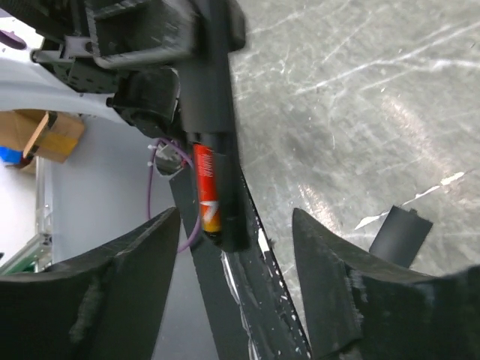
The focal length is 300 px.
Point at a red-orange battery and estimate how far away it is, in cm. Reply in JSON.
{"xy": [204, 157], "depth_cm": 13.3}
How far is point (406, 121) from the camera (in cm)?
31.4
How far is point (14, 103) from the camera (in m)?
0.381
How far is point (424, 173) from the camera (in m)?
0.292
